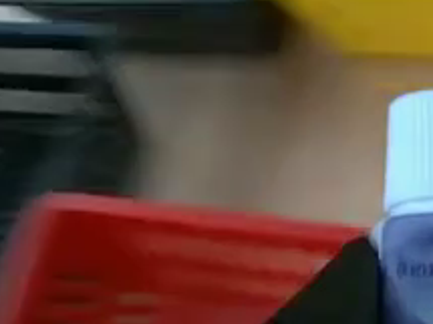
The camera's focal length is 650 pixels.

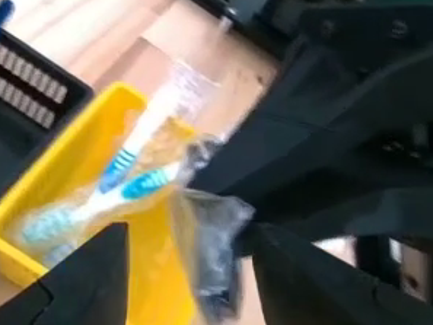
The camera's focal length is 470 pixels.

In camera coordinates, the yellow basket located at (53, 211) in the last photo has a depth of 0.250 metres.
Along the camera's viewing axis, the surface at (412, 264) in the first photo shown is 0.083 metres out.
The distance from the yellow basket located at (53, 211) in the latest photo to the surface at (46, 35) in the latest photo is 0.212 metres.
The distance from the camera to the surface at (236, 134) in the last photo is 0.141 metres.
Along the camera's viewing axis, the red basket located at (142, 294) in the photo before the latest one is 0.223 metres out.
